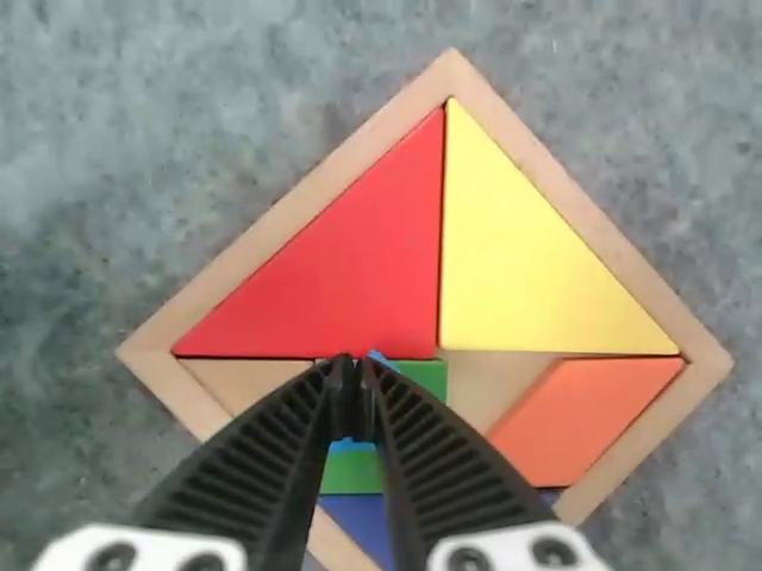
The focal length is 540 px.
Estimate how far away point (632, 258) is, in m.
0.153
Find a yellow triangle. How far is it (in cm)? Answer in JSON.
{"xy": [513, 261], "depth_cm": 15.0}
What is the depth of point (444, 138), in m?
0.149
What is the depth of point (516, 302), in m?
0.150
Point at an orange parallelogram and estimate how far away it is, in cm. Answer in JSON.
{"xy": [584, 403], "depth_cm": 15.4}
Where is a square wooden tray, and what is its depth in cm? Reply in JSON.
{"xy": [286, 225], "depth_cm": 14.6}
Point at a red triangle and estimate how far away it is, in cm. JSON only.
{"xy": [345, 275], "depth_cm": 14.6}
